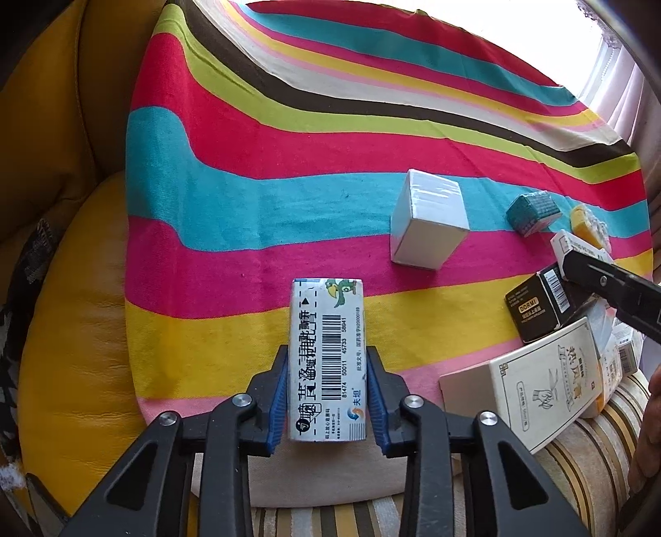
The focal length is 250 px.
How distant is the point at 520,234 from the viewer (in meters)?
0.17

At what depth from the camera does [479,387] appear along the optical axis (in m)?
0.09

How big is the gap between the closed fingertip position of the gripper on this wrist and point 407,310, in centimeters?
5.3

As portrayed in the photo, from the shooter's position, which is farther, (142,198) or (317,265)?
(317,265)

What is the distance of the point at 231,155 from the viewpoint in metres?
0.17

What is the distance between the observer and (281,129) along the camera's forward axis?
203 millimetres

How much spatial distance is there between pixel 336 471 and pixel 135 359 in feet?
0.38

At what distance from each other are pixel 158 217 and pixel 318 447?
0.14 m

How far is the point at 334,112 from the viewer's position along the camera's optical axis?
23.2 cm

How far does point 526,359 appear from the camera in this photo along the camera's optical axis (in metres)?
0.08

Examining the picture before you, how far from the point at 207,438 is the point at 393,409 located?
0.06m

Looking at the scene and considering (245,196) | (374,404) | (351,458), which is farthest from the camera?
(245,196)

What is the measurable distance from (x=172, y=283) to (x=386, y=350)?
0.12 metres

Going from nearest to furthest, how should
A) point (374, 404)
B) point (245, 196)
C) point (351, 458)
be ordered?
point (374, 404)
point (351, 458)
point (245, 196)

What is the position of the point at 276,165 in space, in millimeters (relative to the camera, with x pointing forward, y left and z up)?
(186, 40, 97)

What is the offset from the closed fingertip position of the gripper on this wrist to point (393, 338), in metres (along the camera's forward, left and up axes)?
(0.004, -0.037, 0.006)

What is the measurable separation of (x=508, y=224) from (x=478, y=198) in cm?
3.6

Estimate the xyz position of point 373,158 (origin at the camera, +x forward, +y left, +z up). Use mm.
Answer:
(199, -41, 110)

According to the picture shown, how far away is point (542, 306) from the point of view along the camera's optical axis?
11.4 cm

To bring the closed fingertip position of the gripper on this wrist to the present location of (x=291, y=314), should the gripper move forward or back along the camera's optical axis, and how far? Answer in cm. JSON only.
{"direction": "back", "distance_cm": 2.2}

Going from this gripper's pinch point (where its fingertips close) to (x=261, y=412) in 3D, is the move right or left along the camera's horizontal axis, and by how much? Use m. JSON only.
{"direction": "left", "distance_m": 0.021}

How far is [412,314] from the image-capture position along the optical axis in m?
0.14

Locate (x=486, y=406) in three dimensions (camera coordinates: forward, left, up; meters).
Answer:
(0.081, -0.066, -0.050)

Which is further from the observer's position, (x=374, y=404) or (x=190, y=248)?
(x=190, y=248)

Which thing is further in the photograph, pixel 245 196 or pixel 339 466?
pixel 245 196

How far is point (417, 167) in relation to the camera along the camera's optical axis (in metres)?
0.20

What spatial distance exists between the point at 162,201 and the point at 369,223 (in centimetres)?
12.8
